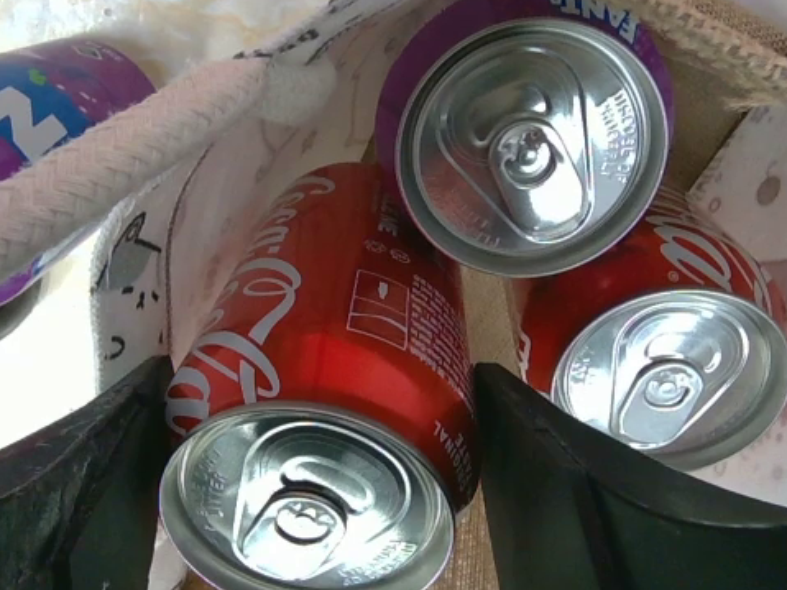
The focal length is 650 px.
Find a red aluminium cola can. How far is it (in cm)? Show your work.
Pixel: (317, 488)
Endpoints: (173, 381), (470, 399)
Span in pixels = sqrt((470 - 173)^2 + (399 - 381)^2) = 298 px
True span ≈ 5.5 cm
Depth = focal length * true span / span in pixels = 650 * 5.5 / 298 = 12.0 cm
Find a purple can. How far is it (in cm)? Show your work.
Pixel: (524, 122)
Endpoints: (391, 68), (656, 186)
Span in pixels = sqrt((656 - 391)^2 + (186 - 68)^2) = 290 px
True span ≈ 6.0 cm
Depth = focal length * true span / span in pixels = 650 * 6.0 / 290 = 13.4 cm
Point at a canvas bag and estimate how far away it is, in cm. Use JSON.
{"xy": [153, 147], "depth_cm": 8.0}
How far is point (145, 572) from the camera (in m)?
0.110
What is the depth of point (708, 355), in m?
0.146
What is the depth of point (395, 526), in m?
0.118
